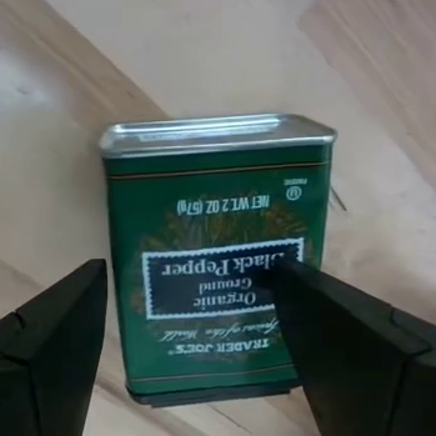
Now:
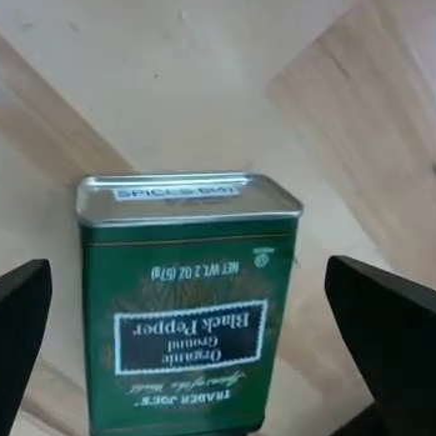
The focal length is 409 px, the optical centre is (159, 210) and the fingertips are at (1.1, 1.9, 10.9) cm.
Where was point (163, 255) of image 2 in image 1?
[188, 187]
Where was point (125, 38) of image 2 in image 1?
out of view
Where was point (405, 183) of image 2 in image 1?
out of view
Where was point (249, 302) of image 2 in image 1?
[283, 241]
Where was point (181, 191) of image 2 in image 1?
[210, 132]
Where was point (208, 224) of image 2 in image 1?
[232, 152]
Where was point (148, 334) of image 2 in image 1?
[177, 274]
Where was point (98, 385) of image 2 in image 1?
[129, 330]
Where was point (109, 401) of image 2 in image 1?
[142, 348]
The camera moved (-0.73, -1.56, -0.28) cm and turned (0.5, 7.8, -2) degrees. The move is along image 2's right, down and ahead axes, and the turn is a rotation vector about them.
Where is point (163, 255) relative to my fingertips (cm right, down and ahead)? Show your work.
Match in image 1: (188, 187)
Lens distortion: small
Corrected for the turn = (188, 187) rotated by (-0.5, -7.8, 2) degrees = (133, 191)
Disparity in y = 191 - 255 = -64 px
Pixels from centre = 191 - 210 = -19 px
Depth = (focal length * move down - pixels from centre * move ahead) / disparity = (409 * (-1.56) - (-19) * (-0.28)) / (-64) = (-638.04 - 5.32) / (-64) = -643.36 / (-64) = 10.1 cm
Right of the camera = (x - centre x) * depth / focal length = (163 - 159) * 10.1 / 409 = 0.1 cm
Down from the camera = (y - centre y) * depth / focal length = (255 - 210) * 10.1 / 409 = 1.1 cm
Offset = (right, down, depth) - fingertips = (0.1, 1.1, 10.1) - (1.1, 1.9, 10.9) = (-1.0, -0.8, -0.8) cm
Between the fingers? maybe
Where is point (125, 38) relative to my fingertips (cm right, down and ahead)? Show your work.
Match in image 1: out of view, so can't triangulate
Depth by eye ~ 11.0 cm
Right of the camera = (x - centre x) * depth / focal length = (125 - 159) * 11.0 / 409 = -0.9 cm
Down from the camera = (y - centre y) * depth / focal length = (38 - 210) * 11.0 / 409 = -4.6 cm
Offset = (right, down, depth) - fingertips = (-0.9, -4.6, 11.0) - (1.1, 1.9, 10.9) = (-2.0, -6.5, 0.1) cm
Between the fingers? no
